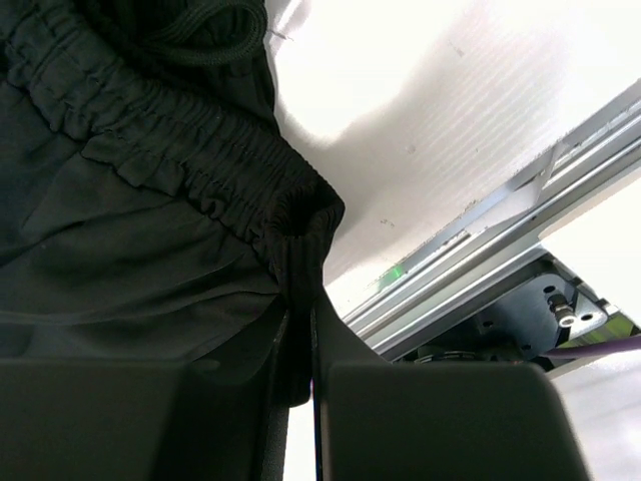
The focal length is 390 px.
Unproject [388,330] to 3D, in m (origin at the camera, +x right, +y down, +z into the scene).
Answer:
(0.046, 0.057, 0.267)

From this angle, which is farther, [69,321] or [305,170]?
[69,321]

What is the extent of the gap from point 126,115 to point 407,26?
0.113 m

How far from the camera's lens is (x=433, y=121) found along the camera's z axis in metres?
0.161

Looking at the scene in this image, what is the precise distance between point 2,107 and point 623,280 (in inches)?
12.14

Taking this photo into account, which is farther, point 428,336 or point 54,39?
point 428,336

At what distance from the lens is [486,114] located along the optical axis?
158 mm

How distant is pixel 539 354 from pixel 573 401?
8.6cm

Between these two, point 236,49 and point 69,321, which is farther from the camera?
point 69,321

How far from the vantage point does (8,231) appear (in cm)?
18.2

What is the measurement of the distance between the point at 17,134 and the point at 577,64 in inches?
8.80

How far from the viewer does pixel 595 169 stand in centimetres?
19.0

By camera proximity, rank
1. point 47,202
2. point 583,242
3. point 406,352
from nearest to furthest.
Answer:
point 47,202 < point 583,242 < point 406,352

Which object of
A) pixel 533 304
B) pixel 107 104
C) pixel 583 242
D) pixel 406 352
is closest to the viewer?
pixel 107 104

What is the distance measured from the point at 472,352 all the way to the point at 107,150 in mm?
228

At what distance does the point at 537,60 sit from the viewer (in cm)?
14.4

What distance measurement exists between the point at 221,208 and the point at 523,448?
0.539 ft

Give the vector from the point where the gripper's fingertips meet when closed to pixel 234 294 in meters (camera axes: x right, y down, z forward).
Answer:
(-0.038, 0.008, 0.052)

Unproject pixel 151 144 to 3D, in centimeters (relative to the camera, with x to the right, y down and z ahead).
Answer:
(-7.1, -4.2, 16.3)

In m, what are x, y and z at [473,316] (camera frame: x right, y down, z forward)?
(0.093, 0.042, 0.238)

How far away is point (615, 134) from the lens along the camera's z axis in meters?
0.181

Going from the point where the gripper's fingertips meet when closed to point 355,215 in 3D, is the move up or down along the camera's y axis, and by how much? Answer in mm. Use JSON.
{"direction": "up", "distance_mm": 32}

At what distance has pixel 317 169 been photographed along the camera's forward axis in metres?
0.177

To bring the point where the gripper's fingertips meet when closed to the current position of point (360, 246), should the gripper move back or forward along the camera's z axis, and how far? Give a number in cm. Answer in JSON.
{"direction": "forward", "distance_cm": 5.9}

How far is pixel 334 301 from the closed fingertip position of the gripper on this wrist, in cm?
9.1

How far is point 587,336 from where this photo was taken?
25.0 cm

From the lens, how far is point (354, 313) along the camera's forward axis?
266 mm
